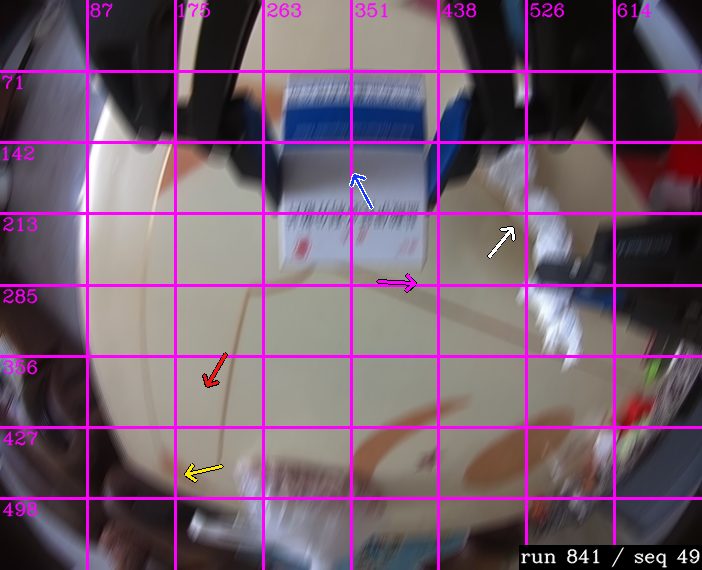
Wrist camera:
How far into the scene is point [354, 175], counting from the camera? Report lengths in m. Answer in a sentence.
The z-distance from the camera to point [354, 175] is 0.101 m.
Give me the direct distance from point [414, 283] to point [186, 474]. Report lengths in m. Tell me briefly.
Straight-line distance, point [414, 283] to point [186, 474]: 0.456 m.
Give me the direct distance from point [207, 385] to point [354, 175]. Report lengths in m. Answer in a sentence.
The vector from point [207, 385] to point [354, 175] has a length of 0.234 m.
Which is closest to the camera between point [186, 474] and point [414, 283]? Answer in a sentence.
Between point [186, 474] and point [414, 283], the one that comes first in depth is point [414, 283].
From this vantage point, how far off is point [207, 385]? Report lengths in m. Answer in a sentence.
The image puts point [207, 385] at a depth of 0.217 m.
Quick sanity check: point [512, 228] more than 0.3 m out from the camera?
Nope
